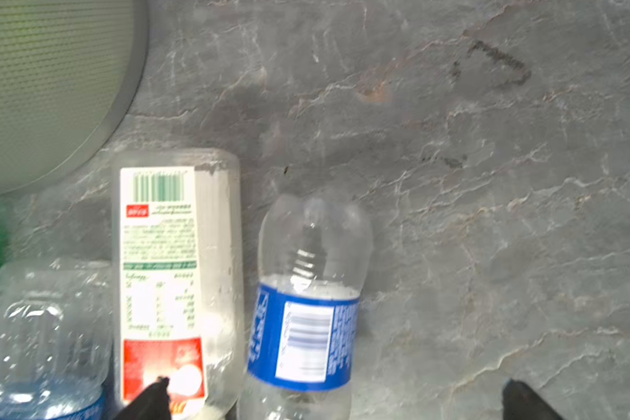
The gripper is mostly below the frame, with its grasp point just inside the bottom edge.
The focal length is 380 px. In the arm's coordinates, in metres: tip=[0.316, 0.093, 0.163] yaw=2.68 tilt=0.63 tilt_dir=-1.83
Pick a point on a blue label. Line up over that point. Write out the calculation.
Blue label: at (305, 331)
Going straight down, the gripper lands at: (366, 309)
Gap right in the image: about -0.026 m
Gap up in the image: about -0.003 m
Image right, in the arm's axes = (cos(yaw), sin(yaw)) = (cos(2.68), sin(2.68)) = (-0.895, 0.445)
Image up, in the arm's axes = (-sin(yaw), cos(yaw)) = (-0.445, -0.895)
Move = gap right * image right + gap up * image up = -0.026 * (-0.895, 0.445) + (-0.003) * (-0.445, -0.895) = (0.025, -0.009) m
Goal = tip + move = (0.316, 0.093) + (0.025, -0.009) = (0.341, 0.084) m
Length of the move = sqrt(0.025^2 + (-0.009)^2) = 0.027 m
Lined up to begin with (within 0.02 m)? 0.027 >= 0.02, so no
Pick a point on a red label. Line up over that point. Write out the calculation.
Red label: at (153, 360)
Going straight down, the gripper lands at: (366, 309)
Gap right in the image: about -0.102 m
Gap up in the image: about -0.016 m
Image right, in the arm's axes = (cos(yaw), sin(yaw)) = (cos(2.68), sin(2.68)) = (-0.895, 0.445)
Image up, in the arm's axes = (-sin(yaw), cos(yaw)) = (-0.445, -0.895)
Move = gap right * image right + gap up * image up = -0.102 * (-0.895, 0.445) + (-0.016) * (-0.445, -0.895) = (0.098, -0.031) m
Goal = tip + move = (0.316, 0.093) + (0.098, -0.031) = (0.414, 0.062) m
Length of the move = sqrt(0.098^2 + (-0.031)^2) = 0.103 m
Lined up to begin with (within 0.02 m)? 0.103 >= 0.02, so no
